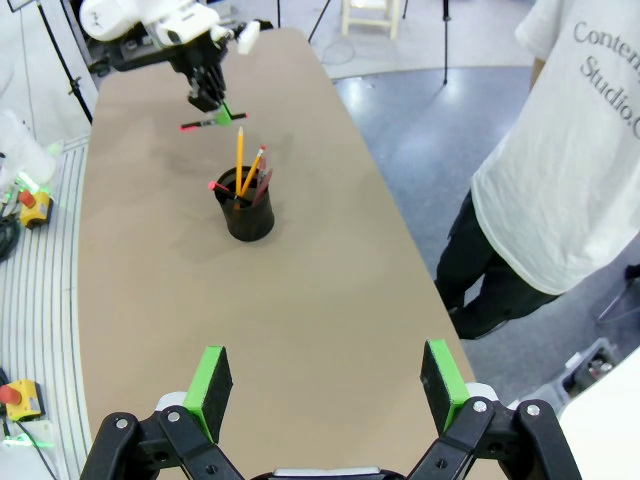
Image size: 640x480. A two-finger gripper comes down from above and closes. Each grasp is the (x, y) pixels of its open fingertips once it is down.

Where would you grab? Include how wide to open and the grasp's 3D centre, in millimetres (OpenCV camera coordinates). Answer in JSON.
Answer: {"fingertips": [[231, 178], [274, 197]], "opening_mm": 81, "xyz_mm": [-104, -92, 544]}

